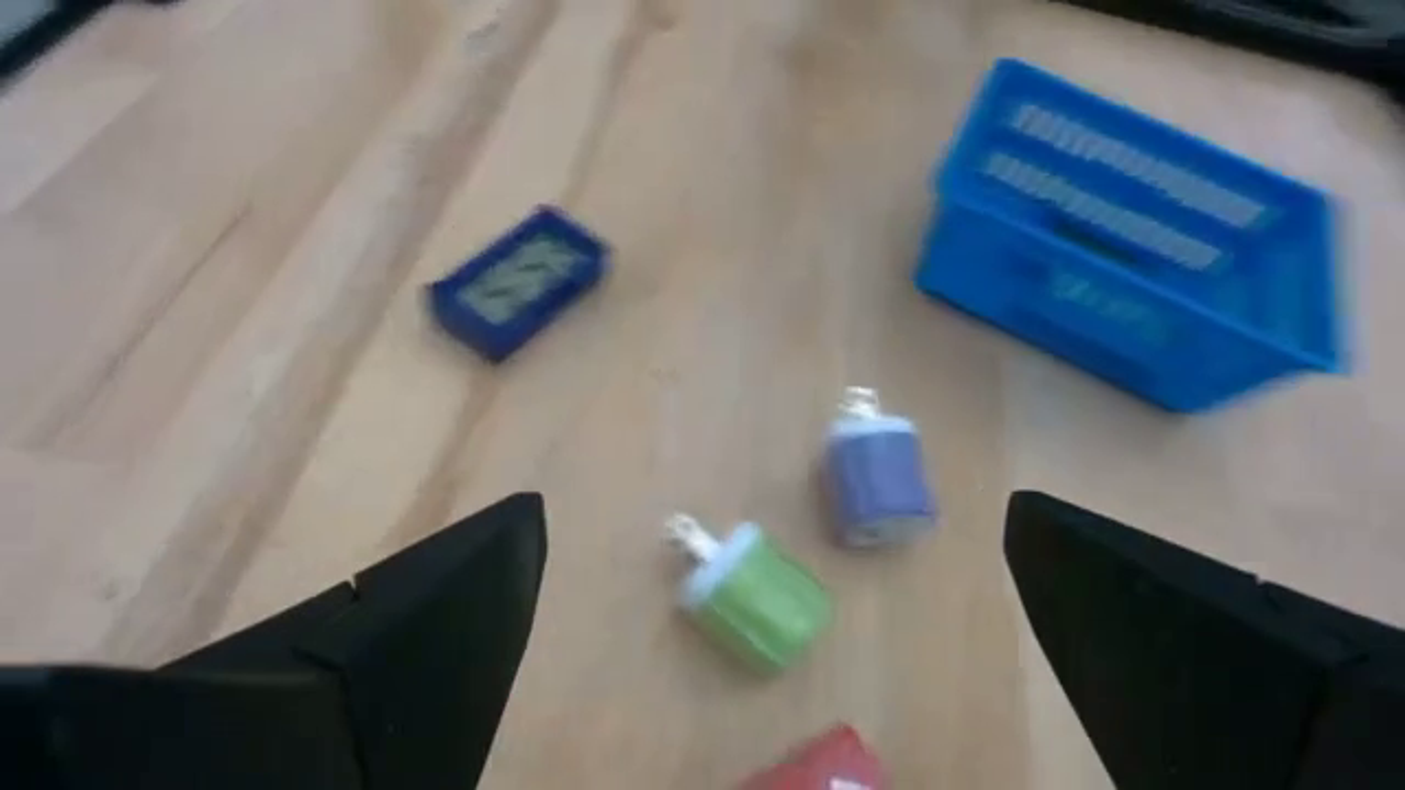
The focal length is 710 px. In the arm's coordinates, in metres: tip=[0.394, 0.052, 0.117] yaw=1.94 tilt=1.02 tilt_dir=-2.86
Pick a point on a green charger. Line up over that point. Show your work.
Green charger: at (754, 600)
Spot straight below the gripper: (686, 710)
Gap right in the picture ~ 0.014 m
Gap up in the picture ~ 0.022 m
Picture right, in the arm's axes = (cos(yaw), sin(yaw)) = (cos(1.94), sin(1.94)) = (-0.361, 0.933)
Picture up, in the arm's axes = (-sin(yaw), cos(yaw)) = (-0.933, -0.361)
Move = gap right * picture right + gap up * picture up = 0.014 * (-0.361, 0.933) + 0.022 * (-0.933, -0.361) = (-0.026, 0.005) m
New position = tip + move = (0.394, 0.052) + (-0.026, 0.005) = (0.368, 0.057) m
Length of the move = sqrt((-0.026)**2 + 0.005**2) = 0.026 m
Lined up before the move (within 0.02 m)? 0.026 >= 0.02, so no
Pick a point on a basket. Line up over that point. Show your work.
Basket: at (1133, 249)
Spot straight below the gripper: (686, 710)
Gap right in the picture ~ 0.207 m
Gap up in the picture ~ 0.208 m
Picture right, in the arm's axes = (cos(yaw), sin(yaw)) = (cos(1.94), sin(1.94)) = (-0.361, 0.933)
Picture up, in the arm's axes = (-sin(yaw), cos(yaw)) = (-0.933, -0.361)
Move = gap right * picture right + gap up * picture up = 0.207 * (-0.361, 0.933) + 0.208 * (-0.933, -0.361) = (-0.269, 0.118) m
New position = tip + move = (0.394, 0.052) + (-0.269, 0.118) = (0.125, 0.170) m
Length of the move = sqrt((-0.269)**2 + 0.118**2) = 0.294 m
Lined up before the move (within 0.02 m)? 0.294 >= 0.02, so no
